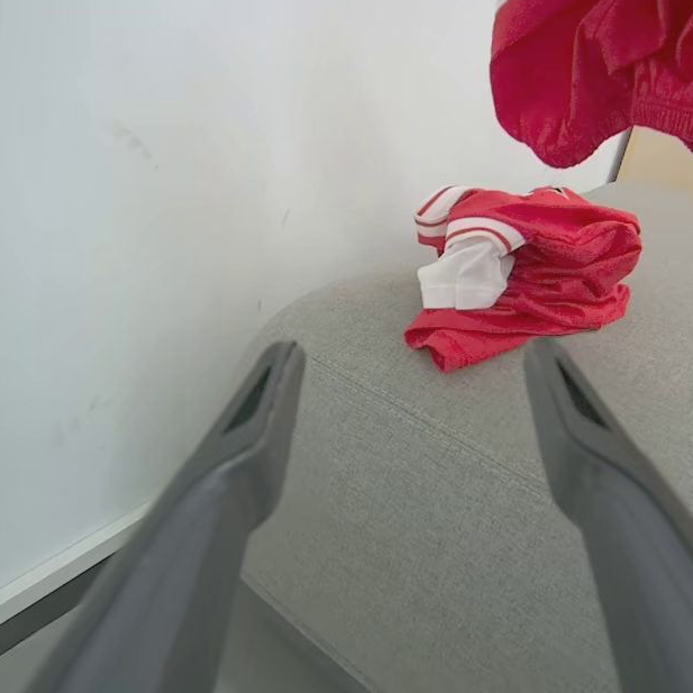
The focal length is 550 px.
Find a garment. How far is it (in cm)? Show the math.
Pixel: (538, 251)
Endpoints: (417, 278), (620, 280)
Span in pixels = sqrt((620 - 417)^2 + (280 - 278)^2) = 203 px
True span: about 15.1 cm
Distance from the camera = focal length * true span / span in pixels = 550 * 15.1 / 203 = 40.9 cm
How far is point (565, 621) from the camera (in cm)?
29.0
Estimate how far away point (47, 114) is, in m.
0.359
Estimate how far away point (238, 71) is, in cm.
46.8
